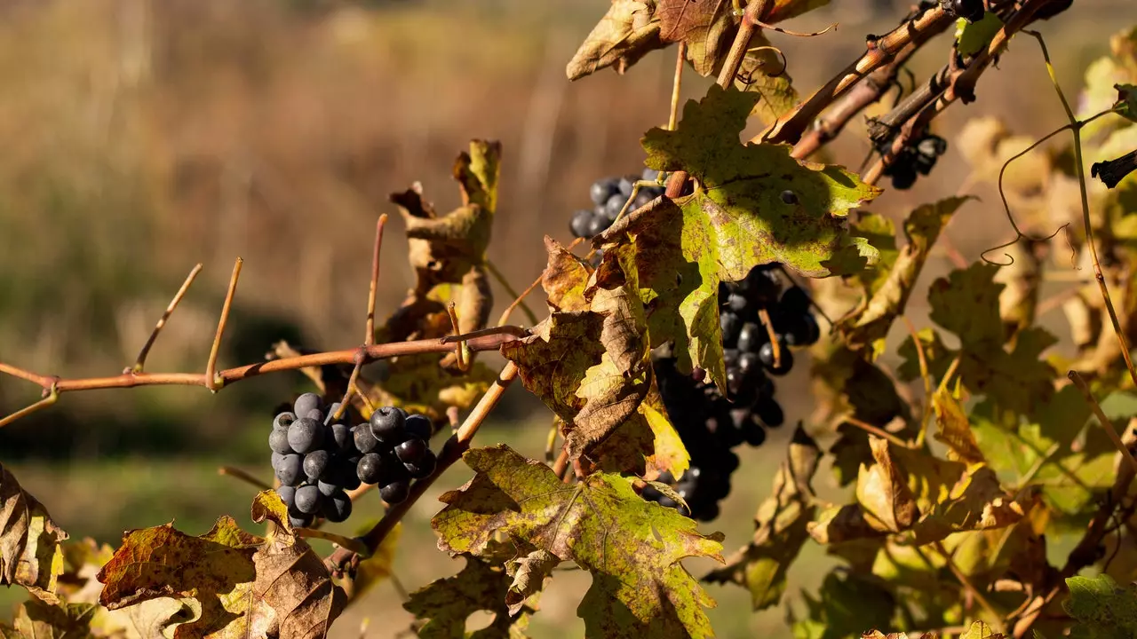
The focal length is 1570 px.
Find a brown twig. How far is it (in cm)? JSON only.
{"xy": [426, 482], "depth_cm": 77.5}
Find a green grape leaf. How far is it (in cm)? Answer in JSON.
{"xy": [588, 541], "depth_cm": 72.9}
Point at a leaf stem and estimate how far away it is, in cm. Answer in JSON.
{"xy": [220, 328], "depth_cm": 74.0}
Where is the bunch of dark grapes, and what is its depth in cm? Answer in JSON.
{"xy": [743, 385], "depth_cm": 94.1}
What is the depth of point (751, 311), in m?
0.94
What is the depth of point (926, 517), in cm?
82.6
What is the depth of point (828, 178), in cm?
74.4
